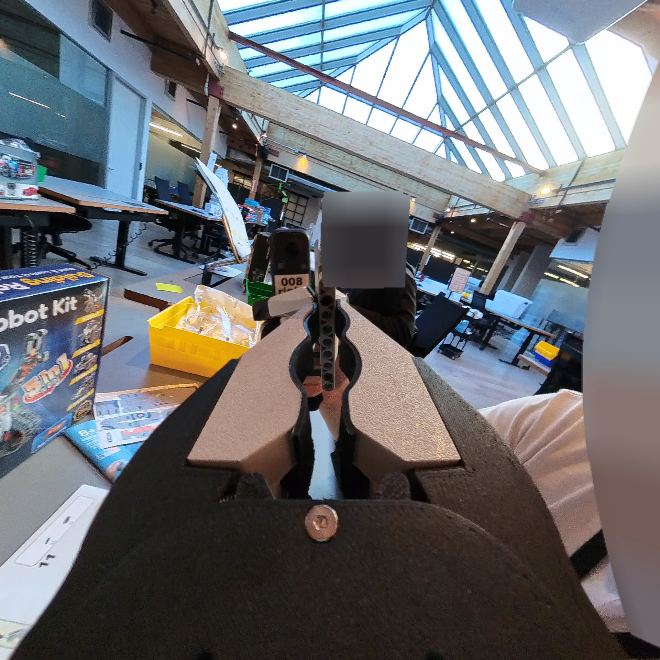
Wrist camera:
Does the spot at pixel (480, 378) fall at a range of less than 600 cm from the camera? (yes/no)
Yes
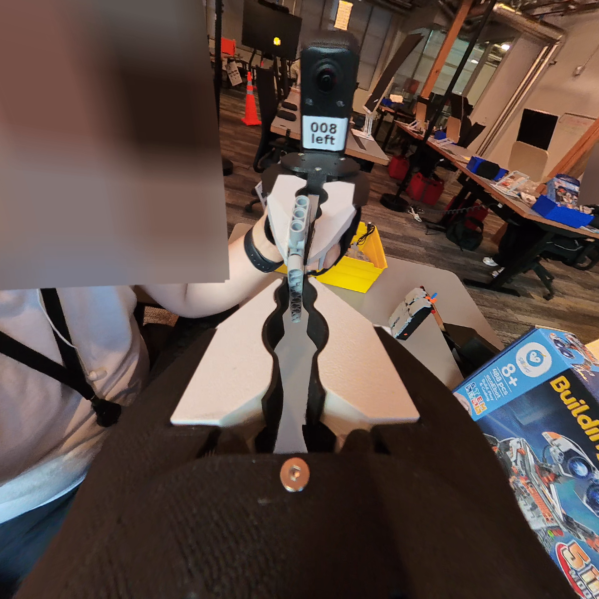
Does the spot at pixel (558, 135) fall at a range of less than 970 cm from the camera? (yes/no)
Yes
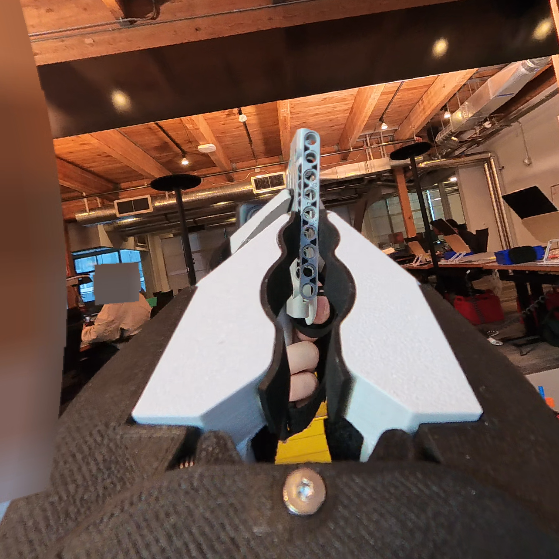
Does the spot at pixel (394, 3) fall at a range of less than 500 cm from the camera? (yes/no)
Yes
